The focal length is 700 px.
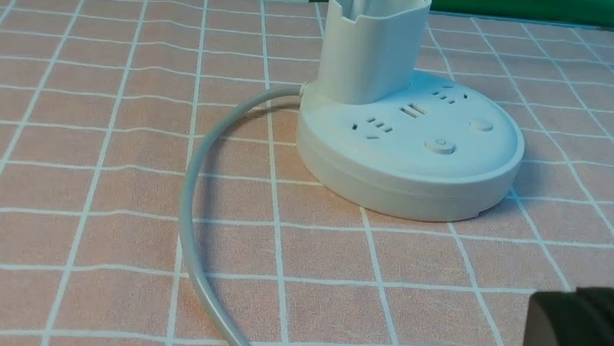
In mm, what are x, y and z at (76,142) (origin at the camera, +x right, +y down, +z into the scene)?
(-129, -17, 393)

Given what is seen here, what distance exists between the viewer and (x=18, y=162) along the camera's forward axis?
0.37 metres

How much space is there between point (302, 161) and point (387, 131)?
2.07 inches

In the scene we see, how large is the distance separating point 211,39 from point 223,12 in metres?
0.06

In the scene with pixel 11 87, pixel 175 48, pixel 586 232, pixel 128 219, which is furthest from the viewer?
pixel 175 48

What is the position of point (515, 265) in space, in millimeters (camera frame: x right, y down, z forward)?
(106, 47, 356)

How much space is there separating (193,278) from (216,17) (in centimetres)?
30.9

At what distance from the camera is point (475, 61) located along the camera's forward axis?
1.821 ft

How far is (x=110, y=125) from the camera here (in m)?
0.41

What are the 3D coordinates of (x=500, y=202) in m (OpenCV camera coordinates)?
(0.111, 0.017, 0.400)

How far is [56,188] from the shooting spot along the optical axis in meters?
0.36

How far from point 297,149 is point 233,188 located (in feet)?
0.19

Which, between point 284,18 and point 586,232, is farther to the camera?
point 284,18

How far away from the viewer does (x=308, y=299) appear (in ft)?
1.04

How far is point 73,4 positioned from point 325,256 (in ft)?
1.08

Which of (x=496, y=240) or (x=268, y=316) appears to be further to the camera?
(x=496, y=240)

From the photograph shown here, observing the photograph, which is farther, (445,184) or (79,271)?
(445,184)

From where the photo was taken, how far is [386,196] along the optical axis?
36.8 cm

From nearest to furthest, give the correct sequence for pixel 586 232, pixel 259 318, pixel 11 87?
pixel 259 318 → pixel 586 232 → pixel 11 87

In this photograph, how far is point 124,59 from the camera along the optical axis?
0.48m

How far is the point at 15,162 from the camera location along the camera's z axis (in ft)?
1.22

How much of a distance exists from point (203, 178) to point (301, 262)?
0.263 feet

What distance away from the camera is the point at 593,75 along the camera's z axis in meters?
0.56
